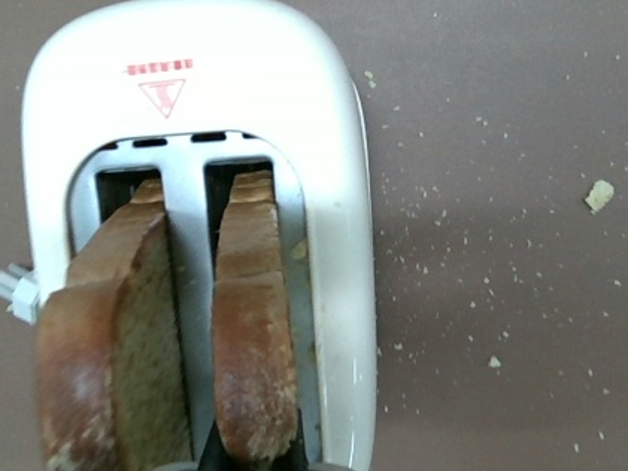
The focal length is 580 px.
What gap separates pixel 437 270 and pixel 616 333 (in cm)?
11.9

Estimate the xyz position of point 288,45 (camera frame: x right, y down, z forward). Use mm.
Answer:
(-9, -66, 198)

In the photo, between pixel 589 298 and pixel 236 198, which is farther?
pixel 589 298

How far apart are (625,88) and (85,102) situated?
304 mm

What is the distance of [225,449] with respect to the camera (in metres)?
0.136

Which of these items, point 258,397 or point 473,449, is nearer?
point 258,397

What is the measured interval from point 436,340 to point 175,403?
21.5cm

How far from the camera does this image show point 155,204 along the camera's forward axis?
21.5 centimetres

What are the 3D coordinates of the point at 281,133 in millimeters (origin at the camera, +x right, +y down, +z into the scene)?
(-12, -36, 202)

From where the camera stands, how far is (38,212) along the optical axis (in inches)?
8.37

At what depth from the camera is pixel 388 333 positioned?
1.244 feet

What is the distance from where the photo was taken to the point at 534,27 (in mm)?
341

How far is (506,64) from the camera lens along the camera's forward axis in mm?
346

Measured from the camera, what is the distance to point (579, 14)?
1.109 ft

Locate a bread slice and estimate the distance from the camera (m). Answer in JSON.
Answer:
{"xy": [254, 313], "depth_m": 0.139}

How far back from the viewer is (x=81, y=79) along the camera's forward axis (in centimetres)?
20.0

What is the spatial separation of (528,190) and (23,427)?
38.0 centimetres

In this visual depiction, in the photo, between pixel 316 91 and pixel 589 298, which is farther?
pixel 589 298
